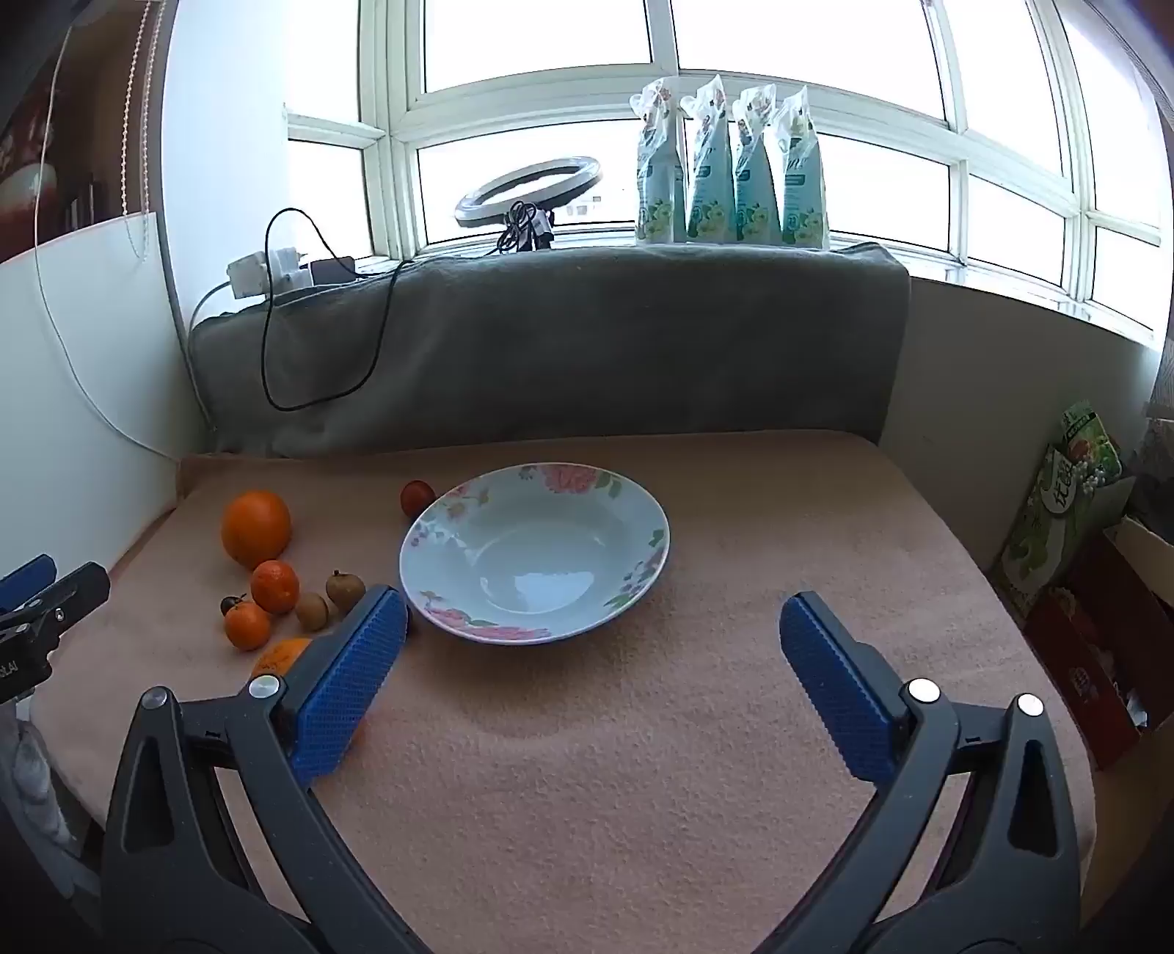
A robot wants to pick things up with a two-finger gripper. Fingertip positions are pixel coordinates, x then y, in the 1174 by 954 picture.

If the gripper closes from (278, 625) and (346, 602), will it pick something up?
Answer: No

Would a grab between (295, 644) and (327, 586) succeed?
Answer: Yes

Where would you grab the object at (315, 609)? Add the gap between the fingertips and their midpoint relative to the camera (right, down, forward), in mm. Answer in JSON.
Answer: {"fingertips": [[301, 641], [324, 590]], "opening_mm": 50, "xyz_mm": [-196, 106, 263]}

